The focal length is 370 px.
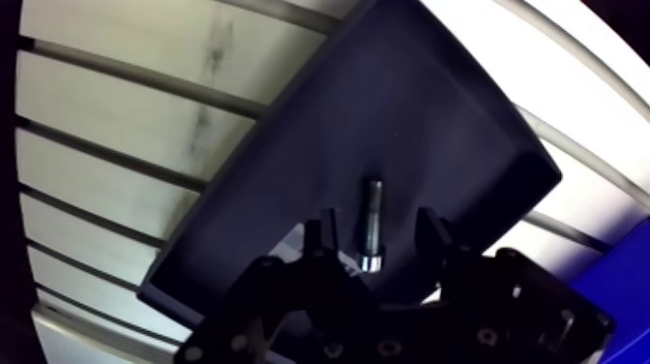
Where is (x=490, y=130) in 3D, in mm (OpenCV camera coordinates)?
(90, -28, 169)

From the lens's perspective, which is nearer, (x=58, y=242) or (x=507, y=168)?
(x=507, y=168)

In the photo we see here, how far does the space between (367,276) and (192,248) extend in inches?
4.06

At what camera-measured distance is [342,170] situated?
0.181 metres

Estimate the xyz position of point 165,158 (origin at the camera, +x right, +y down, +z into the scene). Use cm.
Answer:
(-7.6, -1.4, 18.5)

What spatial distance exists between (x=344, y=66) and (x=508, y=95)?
8.6 centimetres

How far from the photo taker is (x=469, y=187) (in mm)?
185

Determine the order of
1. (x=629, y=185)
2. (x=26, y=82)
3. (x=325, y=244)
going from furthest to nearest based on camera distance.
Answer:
1. (x=629, y=185)
2. (x=26, y=82)
3. (x=325, y=244)

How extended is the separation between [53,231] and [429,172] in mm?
245

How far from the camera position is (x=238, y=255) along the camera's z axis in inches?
8.12

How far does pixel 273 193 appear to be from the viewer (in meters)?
0.187

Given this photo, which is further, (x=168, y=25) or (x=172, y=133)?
(x=172, y=133)

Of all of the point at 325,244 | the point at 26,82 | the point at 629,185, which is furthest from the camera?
the point at 629,185

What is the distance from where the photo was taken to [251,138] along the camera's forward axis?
0.518 feet

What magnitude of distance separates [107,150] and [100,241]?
6.7 centimetres

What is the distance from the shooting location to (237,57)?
0.160m

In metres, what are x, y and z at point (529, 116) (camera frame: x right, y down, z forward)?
(0.118, -0.037, 0.174)

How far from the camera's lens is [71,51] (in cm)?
16.1

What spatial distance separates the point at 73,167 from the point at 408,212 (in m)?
0.195

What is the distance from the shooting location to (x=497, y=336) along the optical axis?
7.9 cm

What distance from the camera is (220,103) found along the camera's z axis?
17.5 centimetres

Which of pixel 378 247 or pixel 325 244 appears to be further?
pixel 378 247

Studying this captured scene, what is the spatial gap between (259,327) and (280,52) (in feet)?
0.379
